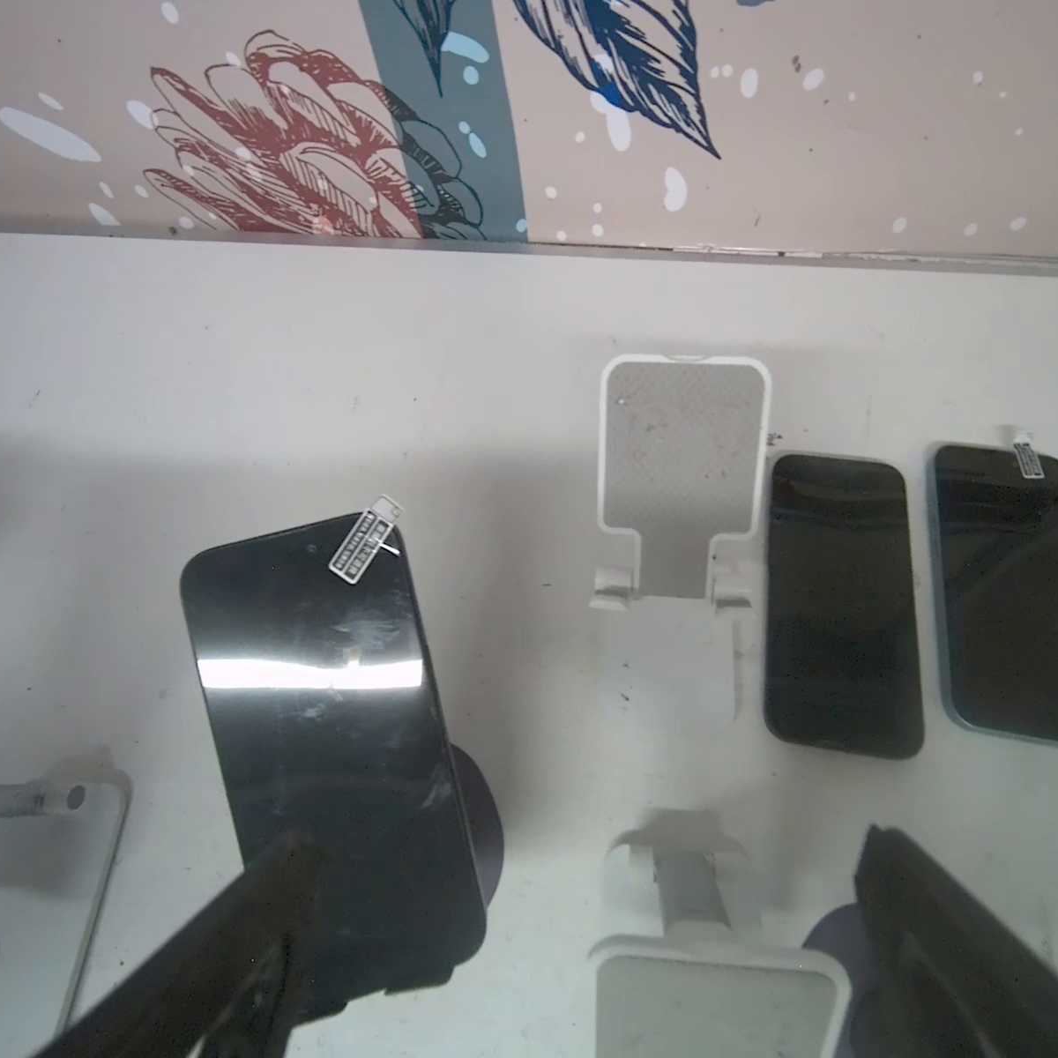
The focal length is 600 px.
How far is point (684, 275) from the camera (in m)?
0.42
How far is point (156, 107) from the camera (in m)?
0.43
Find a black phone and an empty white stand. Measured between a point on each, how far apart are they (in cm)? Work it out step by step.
Black phone: at (328, 714), depth ≈ 19.6 cm
Empty white stand: at (684, 466), depth ≈ 23.7 cm
Gap in the image plane ≈ 14.7 cm
Depth gap = 23.7 - 19.6 = 4.1 cm
Total distance = √(gap in the image plane² + depth gap²) = √(14.7² + 4.1²) = 15.3 cm
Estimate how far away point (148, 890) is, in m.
0.26
